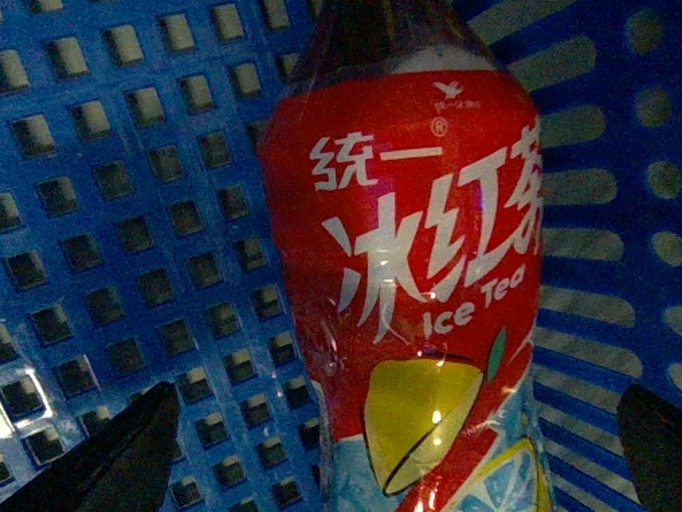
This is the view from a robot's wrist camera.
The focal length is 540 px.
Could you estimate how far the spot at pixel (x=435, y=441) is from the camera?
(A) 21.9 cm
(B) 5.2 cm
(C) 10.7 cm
C

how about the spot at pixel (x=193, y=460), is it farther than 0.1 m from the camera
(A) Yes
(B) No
A

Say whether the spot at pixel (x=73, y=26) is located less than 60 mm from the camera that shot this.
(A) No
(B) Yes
A

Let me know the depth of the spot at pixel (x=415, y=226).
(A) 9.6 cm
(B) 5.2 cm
A

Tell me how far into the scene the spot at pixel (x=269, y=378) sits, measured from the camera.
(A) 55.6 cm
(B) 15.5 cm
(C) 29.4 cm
B

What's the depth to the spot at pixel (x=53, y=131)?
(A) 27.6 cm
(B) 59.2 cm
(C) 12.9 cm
C

